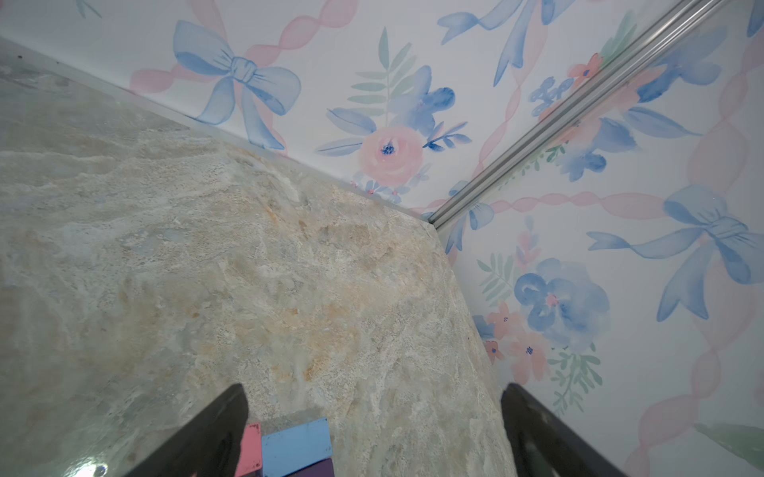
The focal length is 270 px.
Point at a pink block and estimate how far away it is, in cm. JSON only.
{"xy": [250, 459], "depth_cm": 19.6}
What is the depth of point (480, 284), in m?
0.599
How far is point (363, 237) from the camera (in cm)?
44.8
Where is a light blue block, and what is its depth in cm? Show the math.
Position in the image: (295, 448)
Edge pixels: (262, 459), (330, 439)
Size in the image = √((330 - 262)² + (459 - 439)²) = 71 px
Real size ≈ 5.7 cm
Distance = focal length × real size / size in the image = 270 × 5.7 / 71 = 21.7 cm
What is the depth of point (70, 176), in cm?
22.7
